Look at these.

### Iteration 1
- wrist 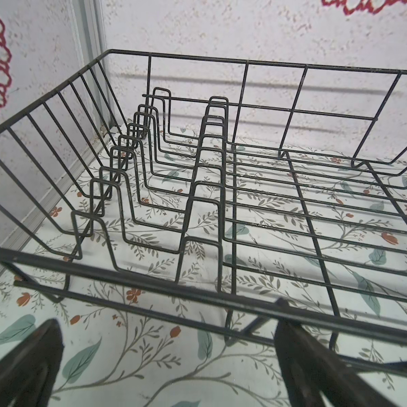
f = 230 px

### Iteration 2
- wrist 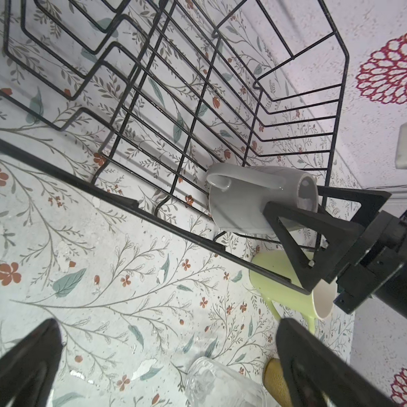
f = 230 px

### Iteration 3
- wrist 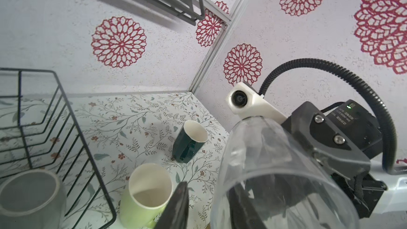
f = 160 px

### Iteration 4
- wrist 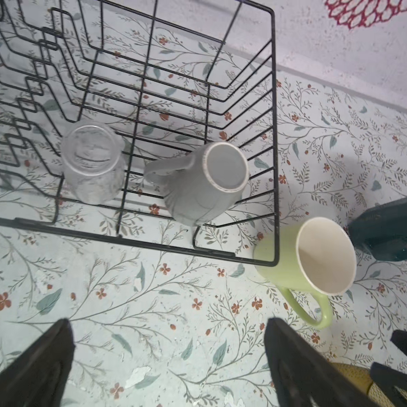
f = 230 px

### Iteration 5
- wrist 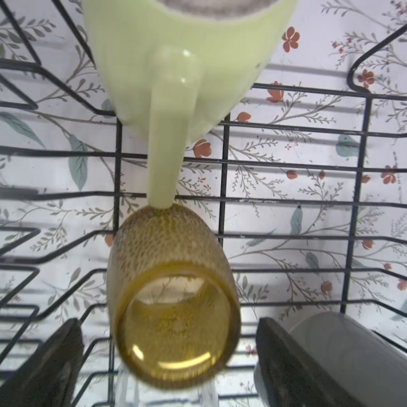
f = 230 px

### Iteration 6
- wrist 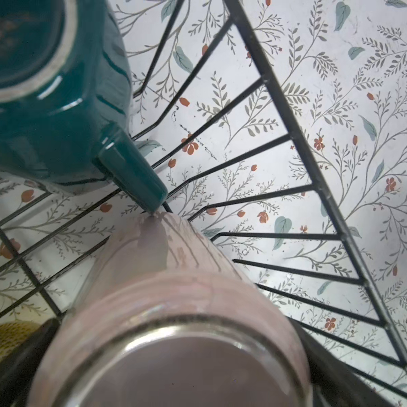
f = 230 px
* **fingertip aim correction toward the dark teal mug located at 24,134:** left 0.041 metres / up 0.075 metres
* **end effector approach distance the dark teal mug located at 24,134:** 0.005 metres
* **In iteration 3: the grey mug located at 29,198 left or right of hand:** left
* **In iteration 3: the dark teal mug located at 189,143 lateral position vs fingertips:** left 0.056 metres
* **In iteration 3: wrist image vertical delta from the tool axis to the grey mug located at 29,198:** down 0.092 metres
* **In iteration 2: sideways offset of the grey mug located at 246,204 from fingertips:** right 0.087 metres
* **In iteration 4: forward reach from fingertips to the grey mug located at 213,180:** 0.144 metres
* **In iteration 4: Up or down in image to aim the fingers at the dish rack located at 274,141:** up
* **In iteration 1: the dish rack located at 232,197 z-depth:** 0.301 metres
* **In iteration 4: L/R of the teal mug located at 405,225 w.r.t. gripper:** right
